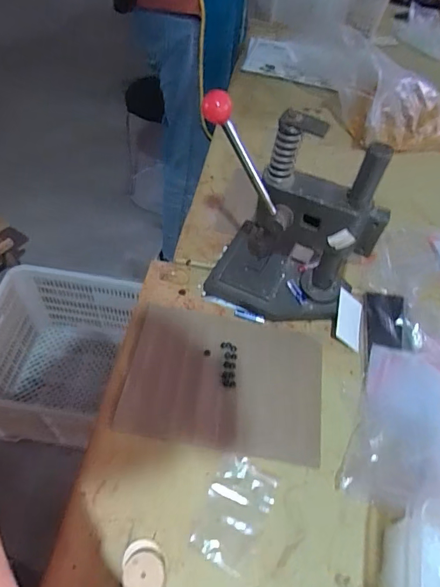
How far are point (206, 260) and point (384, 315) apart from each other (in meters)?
0.320

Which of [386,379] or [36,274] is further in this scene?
[36,274]

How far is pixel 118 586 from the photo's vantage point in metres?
0.460

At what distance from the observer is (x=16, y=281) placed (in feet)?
4.252

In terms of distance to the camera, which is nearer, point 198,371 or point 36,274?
point 198,371

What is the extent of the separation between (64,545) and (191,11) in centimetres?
108.7

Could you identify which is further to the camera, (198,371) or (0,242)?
(0,242)

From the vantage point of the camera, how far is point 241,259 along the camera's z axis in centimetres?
73.1

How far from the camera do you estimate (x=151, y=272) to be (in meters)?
0.720

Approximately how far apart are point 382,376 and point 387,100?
0.627 metres

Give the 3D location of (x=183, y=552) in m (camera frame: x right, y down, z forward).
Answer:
(-0.042, 0.298, 0.486)

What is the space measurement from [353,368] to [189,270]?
0.318m

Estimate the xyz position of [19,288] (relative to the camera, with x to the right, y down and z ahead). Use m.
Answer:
(-0.626, -0.016, 1.314)

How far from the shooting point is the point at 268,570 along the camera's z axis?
48.1cm

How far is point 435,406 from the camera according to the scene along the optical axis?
0.573 m

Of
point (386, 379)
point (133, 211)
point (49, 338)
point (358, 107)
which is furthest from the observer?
point (133, 211)

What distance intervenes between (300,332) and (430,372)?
0.641 ft

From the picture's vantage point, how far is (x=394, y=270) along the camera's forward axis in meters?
0.727

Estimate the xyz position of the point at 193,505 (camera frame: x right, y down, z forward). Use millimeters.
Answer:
(-32, 260, 515)

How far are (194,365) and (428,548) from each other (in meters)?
0.362

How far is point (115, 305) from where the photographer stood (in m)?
1.362

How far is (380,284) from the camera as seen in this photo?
28.94 inches

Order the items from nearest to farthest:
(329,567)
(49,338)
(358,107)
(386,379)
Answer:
1. (329,567)
2. (386,379)
3. (358,107)
4. (49,338)
